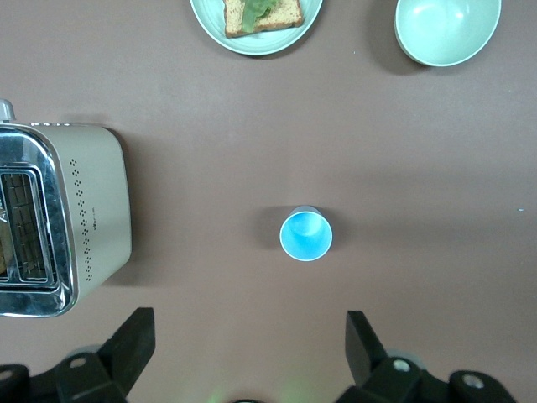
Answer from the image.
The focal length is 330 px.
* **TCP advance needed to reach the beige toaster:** 233 millimeters
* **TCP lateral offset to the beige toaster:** 244 millimeters to the left
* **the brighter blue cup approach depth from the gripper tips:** 392 millimeters
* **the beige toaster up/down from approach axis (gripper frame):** 25 millimeters up
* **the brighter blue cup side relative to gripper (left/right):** right
